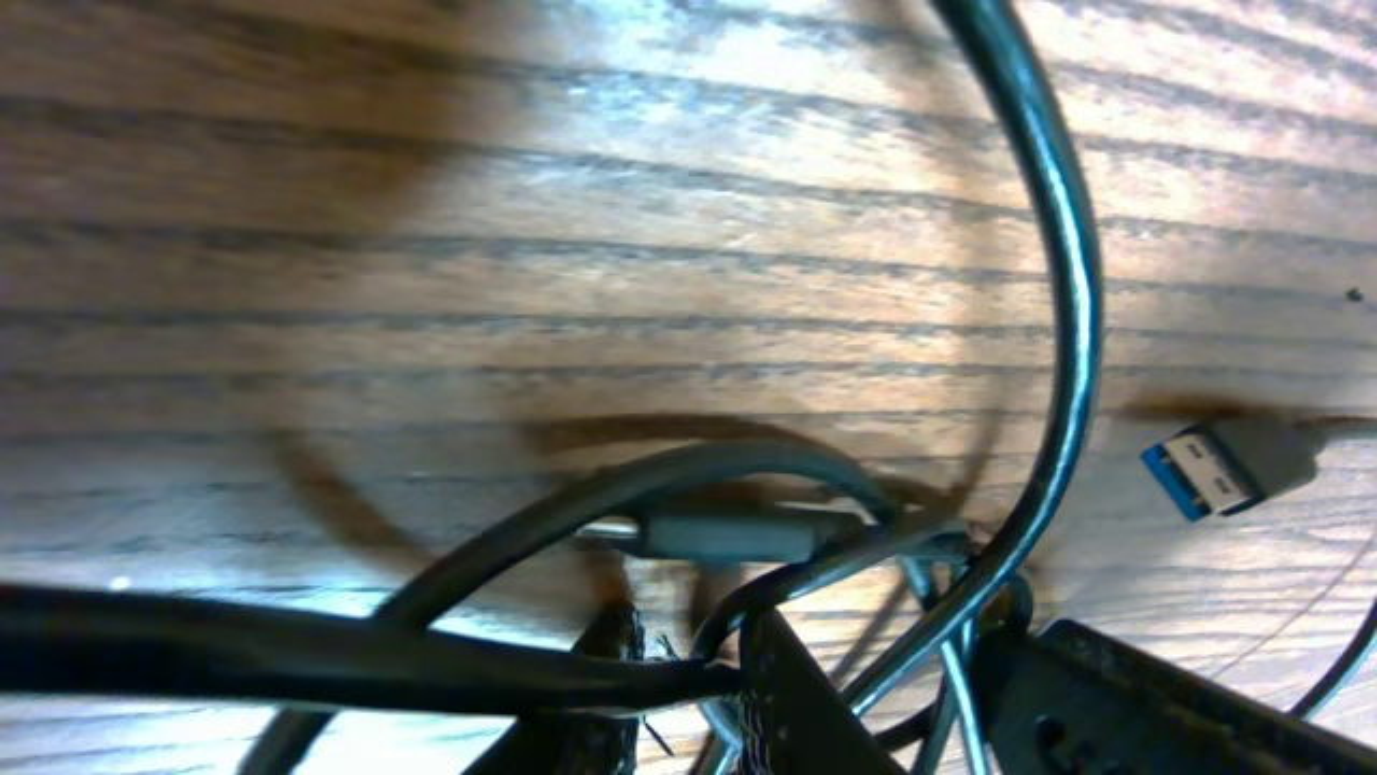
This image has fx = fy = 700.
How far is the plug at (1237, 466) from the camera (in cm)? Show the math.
Real span ≈ 1.5 cm
Opposite edges: (1218, 420), (1254, 505)
Span in the image = √((1254 - 1218)² + (505 - 420)²) = 92 px
Distance from the camera = focal length · real span / span in the image = 700 · 1.5 / 92 = 11.4 cm
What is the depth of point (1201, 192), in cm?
8.9
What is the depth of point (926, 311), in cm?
8.3
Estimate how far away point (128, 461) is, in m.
0.061
